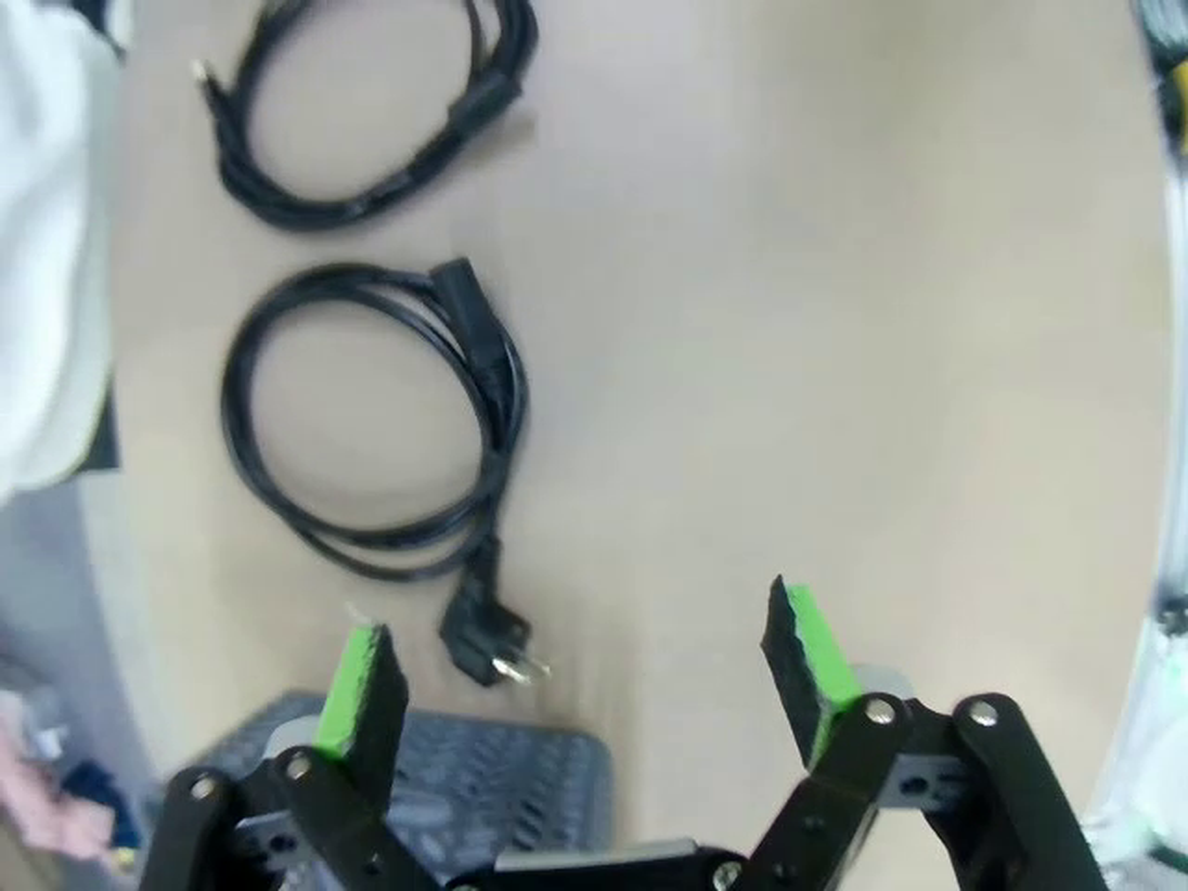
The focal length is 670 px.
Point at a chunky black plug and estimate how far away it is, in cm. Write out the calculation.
Pixel: (485, 635)
Edges: (440, 636), (510, 609)
Size in pixels = √((510 - 440)² + (636 - 609)²) = 75 px
Physical size ≈ 3.5 cm
Distance = focal length · physical size / size in pixels = 670 · 3.5 / 75 = 31.3 cm
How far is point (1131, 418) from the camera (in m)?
0.263
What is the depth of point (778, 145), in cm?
26.8
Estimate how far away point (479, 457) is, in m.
0.306
